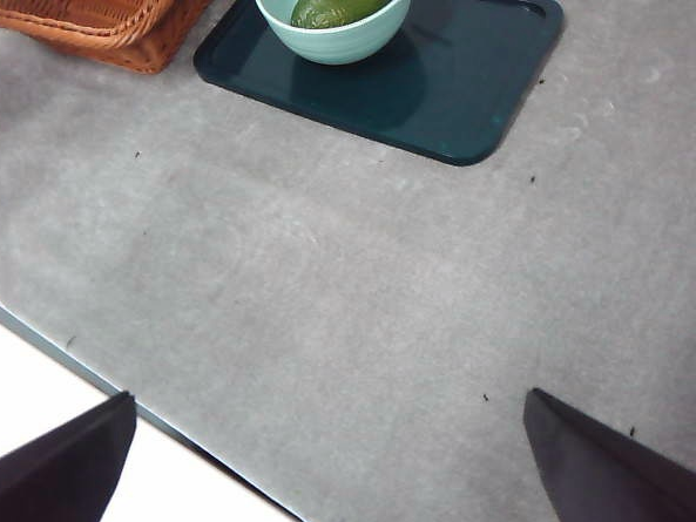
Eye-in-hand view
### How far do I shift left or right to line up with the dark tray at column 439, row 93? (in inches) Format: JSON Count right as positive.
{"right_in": 3.2}

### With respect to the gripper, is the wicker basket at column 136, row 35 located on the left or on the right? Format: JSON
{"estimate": "left"}

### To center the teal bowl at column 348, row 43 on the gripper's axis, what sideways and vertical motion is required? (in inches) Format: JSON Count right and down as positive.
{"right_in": 0.5, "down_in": -3.6}

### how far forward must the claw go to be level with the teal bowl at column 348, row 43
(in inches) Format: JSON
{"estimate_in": 12.2}

